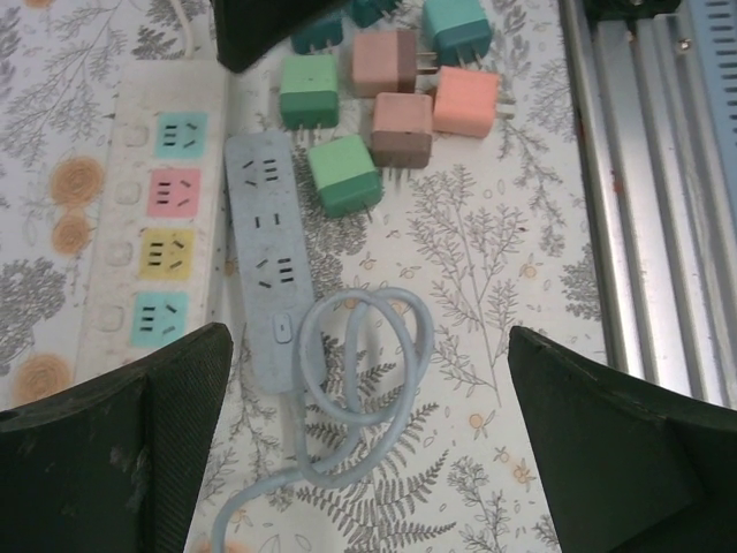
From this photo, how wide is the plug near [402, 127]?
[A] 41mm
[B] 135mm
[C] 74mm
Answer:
A
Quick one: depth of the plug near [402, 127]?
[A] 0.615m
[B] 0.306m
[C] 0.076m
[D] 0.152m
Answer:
B
